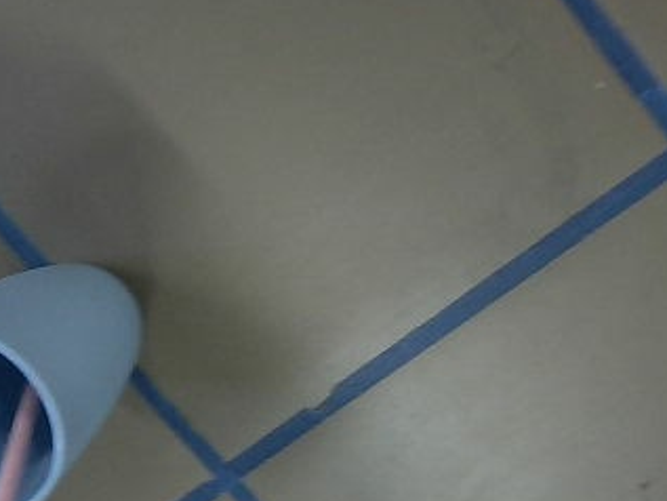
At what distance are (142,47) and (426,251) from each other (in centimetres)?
13.9

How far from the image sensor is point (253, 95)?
392 mm

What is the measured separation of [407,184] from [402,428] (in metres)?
0.109

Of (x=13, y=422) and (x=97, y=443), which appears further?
(x=97, y=443)

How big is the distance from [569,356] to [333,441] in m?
0.111

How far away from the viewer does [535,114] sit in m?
0.371

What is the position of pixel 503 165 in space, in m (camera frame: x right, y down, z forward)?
(0.066, -0.033, 0.379)

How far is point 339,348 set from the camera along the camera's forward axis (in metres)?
0.418

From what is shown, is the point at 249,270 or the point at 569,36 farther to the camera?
the point at 249,270

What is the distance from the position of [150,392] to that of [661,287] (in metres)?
0.227

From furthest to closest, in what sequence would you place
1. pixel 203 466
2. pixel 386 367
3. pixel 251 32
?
pixel 203 466 > pixel 386 367 > pixel 251 32

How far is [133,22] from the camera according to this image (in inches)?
15.48

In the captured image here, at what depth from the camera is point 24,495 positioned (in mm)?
349

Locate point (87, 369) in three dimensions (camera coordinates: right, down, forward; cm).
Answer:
(-9.0, 4.3, 35.8)

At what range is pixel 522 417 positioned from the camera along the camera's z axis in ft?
1.344

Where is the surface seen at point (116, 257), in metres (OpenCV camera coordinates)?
(-0.094, 0.003, 0.427)

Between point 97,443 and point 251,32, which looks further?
point 97,443

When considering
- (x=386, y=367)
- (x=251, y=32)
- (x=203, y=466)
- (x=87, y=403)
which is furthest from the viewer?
(x=203, y=466)

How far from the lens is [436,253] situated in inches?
15.58

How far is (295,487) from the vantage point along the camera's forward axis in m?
0.444

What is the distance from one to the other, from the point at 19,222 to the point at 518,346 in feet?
0.725

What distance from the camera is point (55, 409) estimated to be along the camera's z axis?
33.0 cm

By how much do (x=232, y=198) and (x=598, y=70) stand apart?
153 mm
